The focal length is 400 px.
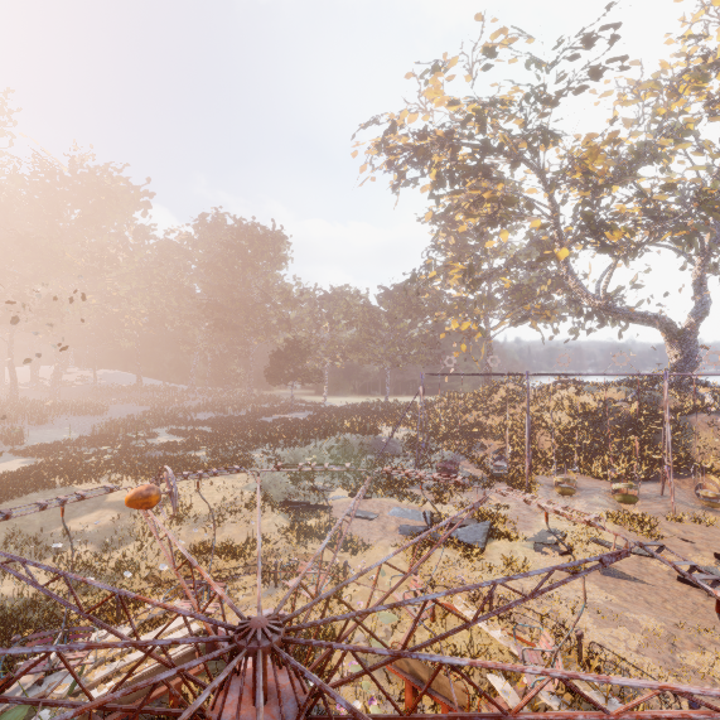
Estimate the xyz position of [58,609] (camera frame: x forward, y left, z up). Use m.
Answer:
(9.79, 7.60, -6.28)

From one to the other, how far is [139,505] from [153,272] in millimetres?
62686

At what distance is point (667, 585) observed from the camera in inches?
487

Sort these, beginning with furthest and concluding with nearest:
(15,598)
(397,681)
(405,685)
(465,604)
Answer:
(15,598) > (465,604) > (397,681) > (405,685)

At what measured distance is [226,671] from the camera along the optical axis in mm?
3841

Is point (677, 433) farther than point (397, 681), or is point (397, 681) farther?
point (677, 433)

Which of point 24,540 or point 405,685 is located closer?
point 405,685

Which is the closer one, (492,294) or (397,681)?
(397,681)

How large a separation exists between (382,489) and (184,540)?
10190 millimetres

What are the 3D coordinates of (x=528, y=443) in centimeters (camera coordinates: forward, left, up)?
(2246, -919, -456)

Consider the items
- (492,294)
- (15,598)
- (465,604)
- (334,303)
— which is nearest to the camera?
(465,604)

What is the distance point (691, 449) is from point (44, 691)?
30854 millimetres

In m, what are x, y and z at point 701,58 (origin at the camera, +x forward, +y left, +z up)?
(33.11, -26.81, 23.73)

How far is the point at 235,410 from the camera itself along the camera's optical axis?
2008 inches

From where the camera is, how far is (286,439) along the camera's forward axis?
3046 centimetres

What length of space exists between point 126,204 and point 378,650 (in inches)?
2935

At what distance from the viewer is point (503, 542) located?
1519 cm

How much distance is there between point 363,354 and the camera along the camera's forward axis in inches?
2520

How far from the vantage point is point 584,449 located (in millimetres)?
26444

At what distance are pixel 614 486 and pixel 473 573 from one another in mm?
11023

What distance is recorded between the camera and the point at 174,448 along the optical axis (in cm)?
2626

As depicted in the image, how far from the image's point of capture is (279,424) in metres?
37.2

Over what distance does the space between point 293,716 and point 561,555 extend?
1286 centimetres
